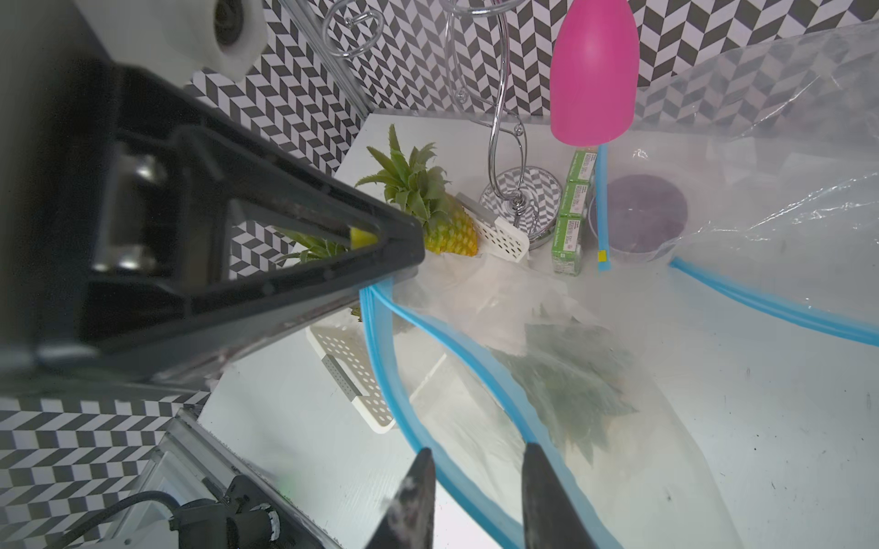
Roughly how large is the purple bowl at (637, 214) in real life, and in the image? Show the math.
Real size ~ 9.8 cm
Edge pixels: (646, 174), (648, 252)
Size in pixels = sqrt((648 - 646)**2 + (252 - 174)**2) = 78 px
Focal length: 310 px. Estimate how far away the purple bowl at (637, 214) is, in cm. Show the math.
Distance = focal length * real size / size in pixels = 310 * 9.8 / 78 = 38.9 cm
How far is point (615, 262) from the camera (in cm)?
40.4
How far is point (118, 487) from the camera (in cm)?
54.7
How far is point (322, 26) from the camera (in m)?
0.588
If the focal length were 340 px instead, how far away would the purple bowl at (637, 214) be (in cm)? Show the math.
Distance = focal length * real size / size in pixels = 340 * 9.8 / 78 = 42.7 cm
